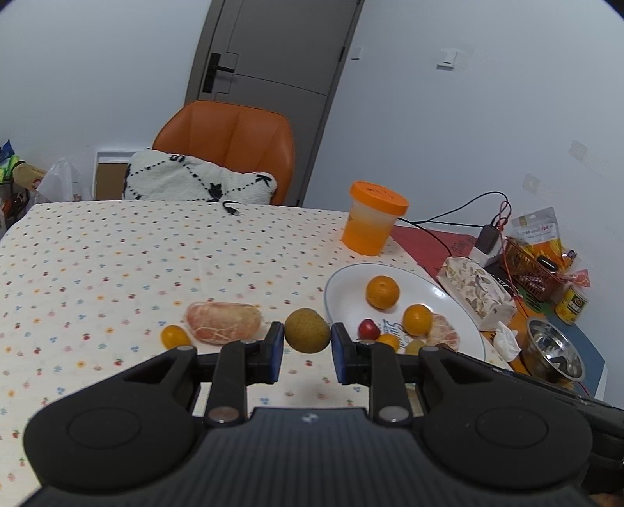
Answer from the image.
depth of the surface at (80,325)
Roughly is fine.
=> 21 centimetres.
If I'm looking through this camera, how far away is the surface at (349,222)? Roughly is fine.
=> 49 centimetres.
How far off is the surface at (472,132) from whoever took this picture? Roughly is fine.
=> 85 centimetres.
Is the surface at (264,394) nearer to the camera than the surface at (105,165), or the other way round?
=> The surface at (264,394).
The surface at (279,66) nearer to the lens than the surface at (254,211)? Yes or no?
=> No.
